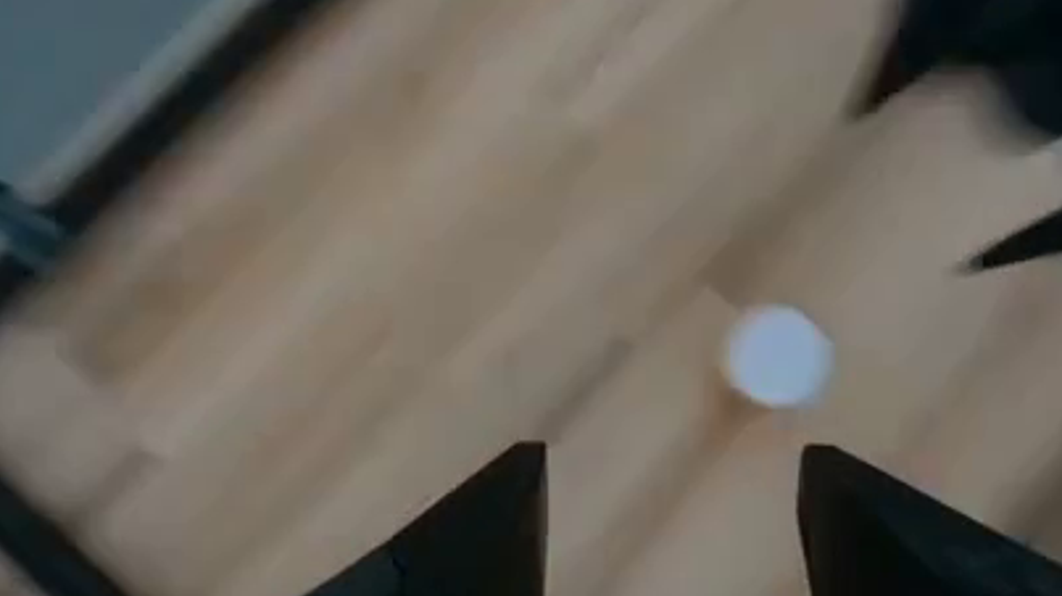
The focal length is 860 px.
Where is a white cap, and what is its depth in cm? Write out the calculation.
Position in the image: (776, 346)
Opposite edges: (726, 357), (831, 357)
Size in the image = 831 - 726 = 105 px
Physical size: about 4.8 cm
Distance from the camera = focal length * physical size / size in the image = 860 * 4.8 / 105 = 39.3 cm
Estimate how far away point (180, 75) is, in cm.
43.4
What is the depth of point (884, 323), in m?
0.457
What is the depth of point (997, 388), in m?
0.457
